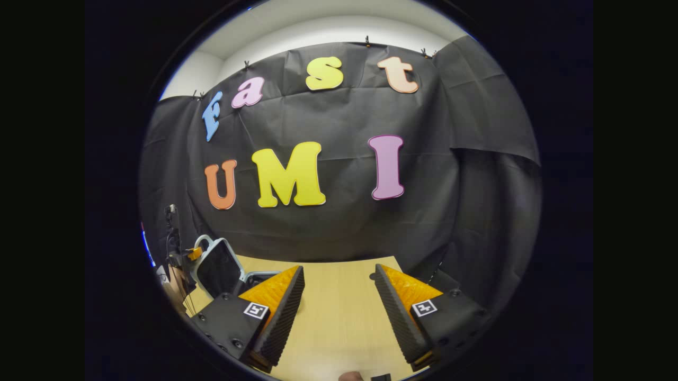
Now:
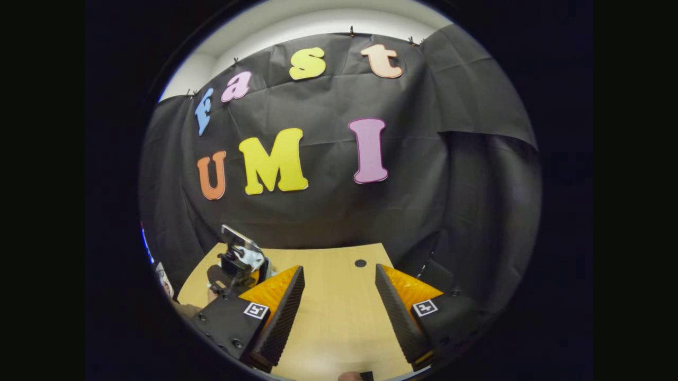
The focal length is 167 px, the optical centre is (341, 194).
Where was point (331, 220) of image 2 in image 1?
[346, 235]
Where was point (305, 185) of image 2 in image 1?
[322, 200]
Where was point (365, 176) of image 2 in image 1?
[382, 193]
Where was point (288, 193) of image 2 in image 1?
[304, 208]
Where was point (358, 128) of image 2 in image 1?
[377, 145]
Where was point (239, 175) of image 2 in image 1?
[251, 186]
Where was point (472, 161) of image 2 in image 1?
[481, 176]
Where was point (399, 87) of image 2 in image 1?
[415, 102]
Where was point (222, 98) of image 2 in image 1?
[233, 104]
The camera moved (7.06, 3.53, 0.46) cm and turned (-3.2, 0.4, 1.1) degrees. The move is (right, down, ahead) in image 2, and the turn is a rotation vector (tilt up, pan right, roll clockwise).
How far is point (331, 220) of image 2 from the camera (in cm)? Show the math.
In image 1: (346, 235)
Lens distortion: too large to triangulate
Depth ≈ 79.5 cm
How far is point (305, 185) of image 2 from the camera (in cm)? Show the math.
In image 1: (322, 200)
Lens distortion: small
With the camera's turn undone = (322, 200) rotated by (3.2, -0.4, -1.1) degrees = (321, 191)
Parallax in x = 321 − 305 = 16 px
Pixels from centre = 321 − 341 = -20 px
Depth = (focal length × move right − pixels from centre × move ahead) ÷ parallax = (167 × 7.06 − (-20) × 0.46) ÷ 16 = (1179.02 − (-9.2)) ÷ 16 = 1188.22 ÷ 16 = 74.3 cm
